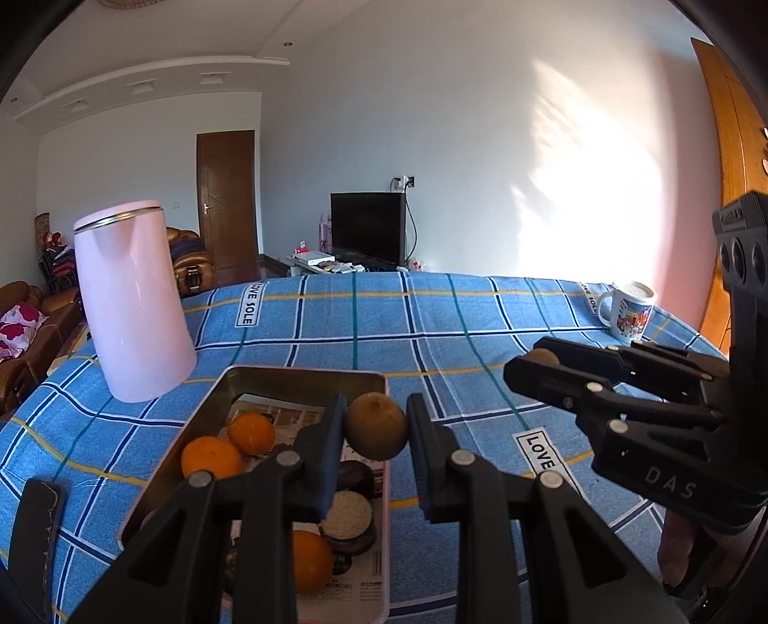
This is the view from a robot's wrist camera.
(1) From the round brown-green fruit located at (x=374, y=423) to the tall pink kettle located at (x=132, y=302): what is the 3D move in camera-relative left/right, up/down and forward/back? (in cm)
Solution: left: 25.1 cm, then up: 6.2 cm, then forward: 12.3 cm
(2) Can you confirm whether the round brown-green fruit located at (x=374, y=423) is wider than 1 cm? Reply YES or NO.
Solution: YES
